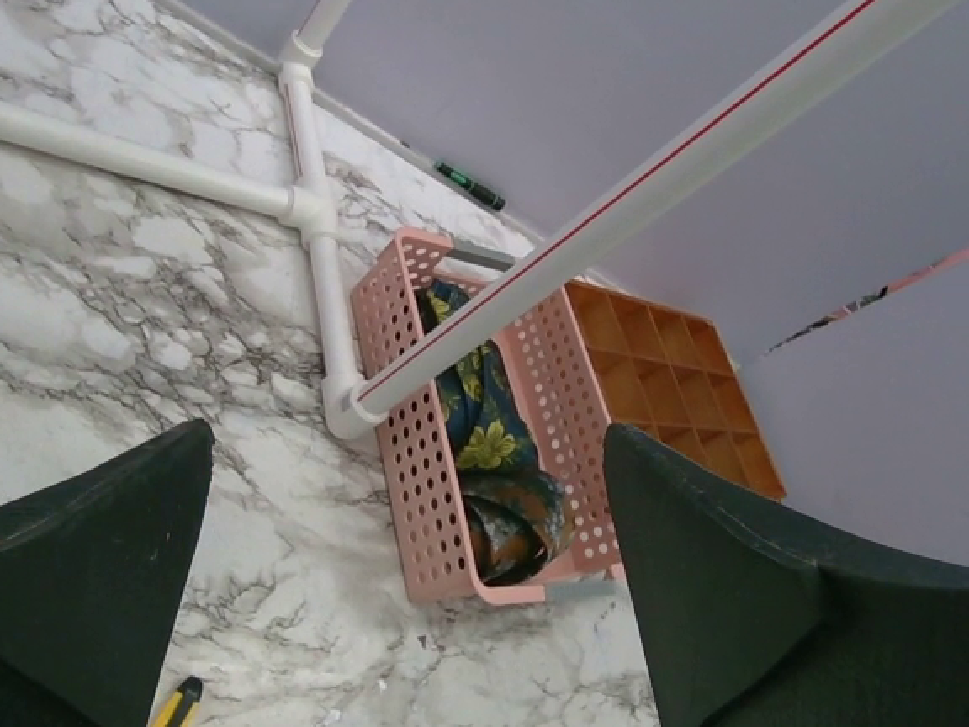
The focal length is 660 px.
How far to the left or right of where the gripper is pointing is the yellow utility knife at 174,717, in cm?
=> left by 13.2 cm
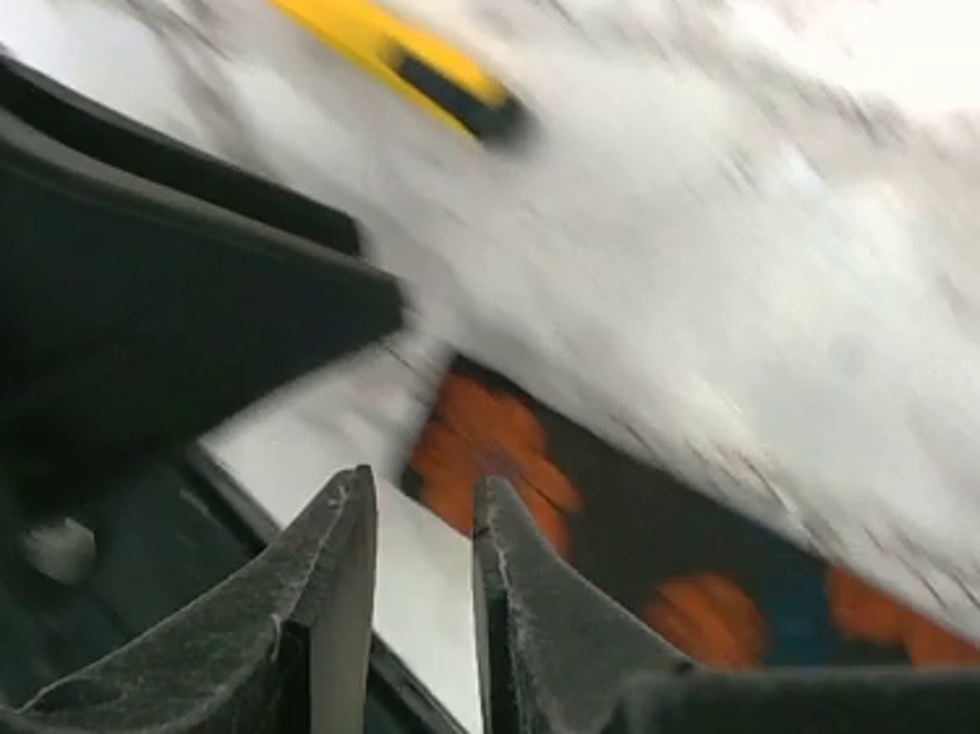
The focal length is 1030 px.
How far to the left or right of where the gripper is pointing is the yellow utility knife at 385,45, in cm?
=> left by 1.1 cm
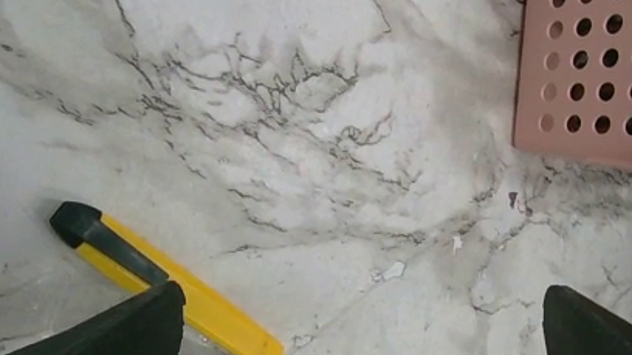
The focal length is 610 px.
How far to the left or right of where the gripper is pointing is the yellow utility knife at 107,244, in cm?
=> left by 7.9 cm
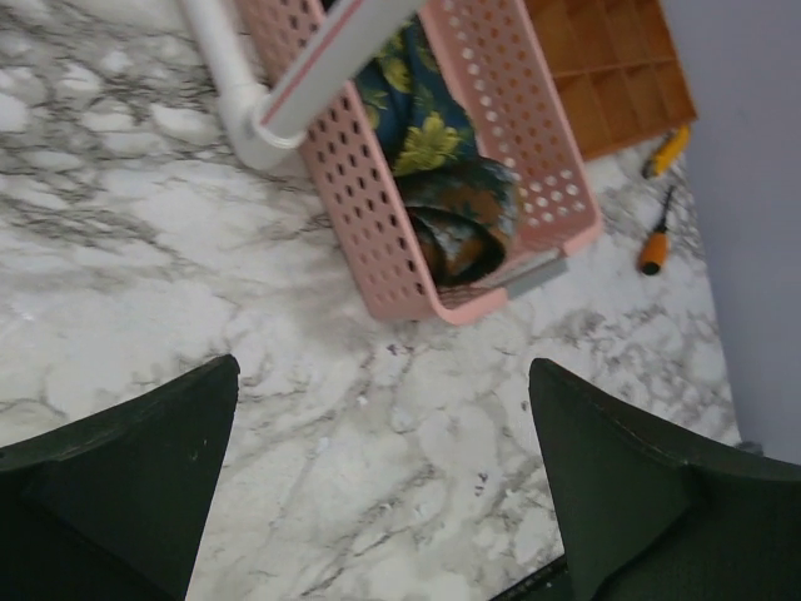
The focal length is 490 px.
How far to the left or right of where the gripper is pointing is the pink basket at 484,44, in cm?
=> right by 7.7 cm
